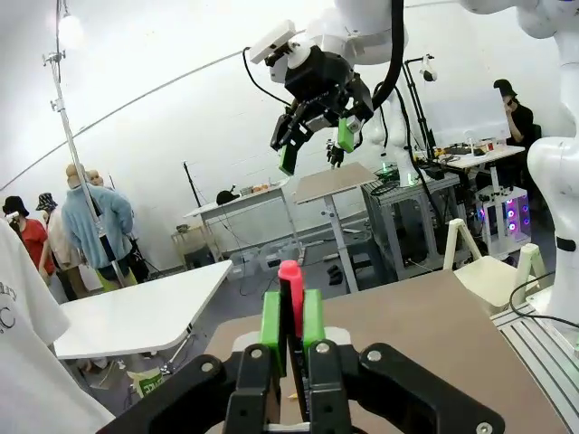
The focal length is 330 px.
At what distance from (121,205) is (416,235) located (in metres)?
2.412

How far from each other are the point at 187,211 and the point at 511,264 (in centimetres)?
398.6

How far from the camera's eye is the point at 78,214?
227.2 cm

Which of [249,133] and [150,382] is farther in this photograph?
[249,133]

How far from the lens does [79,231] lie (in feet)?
7.658

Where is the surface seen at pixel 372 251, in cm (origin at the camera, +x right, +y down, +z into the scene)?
(61.7, 20.5, 242.5)

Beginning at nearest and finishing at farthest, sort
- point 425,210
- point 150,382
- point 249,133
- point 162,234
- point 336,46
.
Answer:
point 336,46
point 150,382
point 425,210
point 249,133
point 162,234

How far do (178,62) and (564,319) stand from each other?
4.638m

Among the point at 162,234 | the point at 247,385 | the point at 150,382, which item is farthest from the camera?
the point at 162,234

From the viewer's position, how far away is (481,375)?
0.395 meters

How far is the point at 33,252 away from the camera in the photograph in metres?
2.176

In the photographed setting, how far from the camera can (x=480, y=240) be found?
2212 millimetres

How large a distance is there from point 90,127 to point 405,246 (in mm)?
4678

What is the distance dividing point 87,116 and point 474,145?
16.653ft

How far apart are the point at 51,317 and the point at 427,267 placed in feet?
7.363

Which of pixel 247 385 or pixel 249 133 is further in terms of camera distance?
pixel 249 133

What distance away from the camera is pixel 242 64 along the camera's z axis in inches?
151.76

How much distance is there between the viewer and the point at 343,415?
0.080 meters

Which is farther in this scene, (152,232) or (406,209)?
(152,232)

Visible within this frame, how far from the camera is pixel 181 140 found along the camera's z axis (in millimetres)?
4214

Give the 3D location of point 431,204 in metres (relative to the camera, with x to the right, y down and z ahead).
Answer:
(0.962, -0.137, 2.110)

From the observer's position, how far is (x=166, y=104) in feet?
13.396

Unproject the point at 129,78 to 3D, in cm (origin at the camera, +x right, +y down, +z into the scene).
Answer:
(-230.3, -209.9, 398.7)
